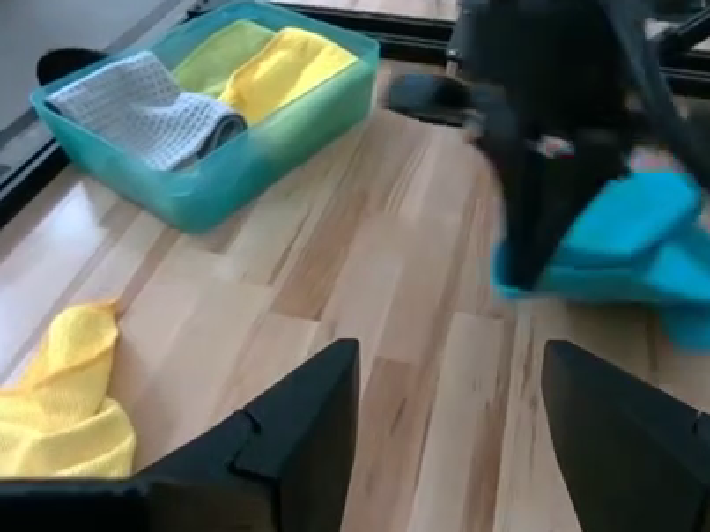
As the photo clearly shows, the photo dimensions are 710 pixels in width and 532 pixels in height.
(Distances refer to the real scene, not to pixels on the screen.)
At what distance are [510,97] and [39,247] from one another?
1.257ft

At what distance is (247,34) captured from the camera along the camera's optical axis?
1.972ft

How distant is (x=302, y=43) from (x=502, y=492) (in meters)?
0.44

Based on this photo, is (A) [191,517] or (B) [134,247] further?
(B) [134,247]

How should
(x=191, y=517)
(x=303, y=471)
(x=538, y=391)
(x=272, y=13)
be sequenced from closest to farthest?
(x=191, y=517)
(x=303, y=471)
(x=538, y=391)
(x=272, y=13)

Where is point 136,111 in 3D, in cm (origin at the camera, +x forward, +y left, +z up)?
(51.5, 18.8, 13.4)

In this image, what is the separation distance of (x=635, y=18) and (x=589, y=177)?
7.0 centimetres

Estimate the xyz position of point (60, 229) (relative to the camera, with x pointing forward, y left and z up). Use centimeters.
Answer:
(47.8, 23.4, 2.9)

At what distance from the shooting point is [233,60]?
1.932 ft

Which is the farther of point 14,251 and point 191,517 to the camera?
point 14,251

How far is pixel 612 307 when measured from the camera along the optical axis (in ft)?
1.29

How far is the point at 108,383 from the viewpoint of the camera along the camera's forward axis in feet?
1.23

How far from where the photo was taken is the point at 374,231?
46.0 centimetres

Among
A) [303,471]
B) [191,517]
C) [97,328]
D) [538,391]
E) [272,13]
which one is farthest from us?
[272,13]

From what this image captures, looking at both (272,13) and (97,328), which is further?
(272,13)

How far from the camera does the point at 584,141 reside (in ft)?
0.82

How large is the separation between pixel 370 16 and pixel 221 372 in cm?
51.2

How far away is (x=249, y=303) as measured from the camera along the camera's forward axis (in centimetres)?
41.5

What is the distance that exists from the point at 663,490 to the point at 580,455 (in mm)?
22

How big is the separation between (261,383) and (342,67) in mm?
304

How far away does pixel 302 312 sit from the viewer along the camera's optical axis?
16.03 inches

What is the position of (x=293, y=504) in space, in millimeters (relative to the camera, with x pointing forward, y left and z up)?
(64, 7, -27)

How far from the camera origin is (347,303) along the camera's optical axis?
16.14 inches
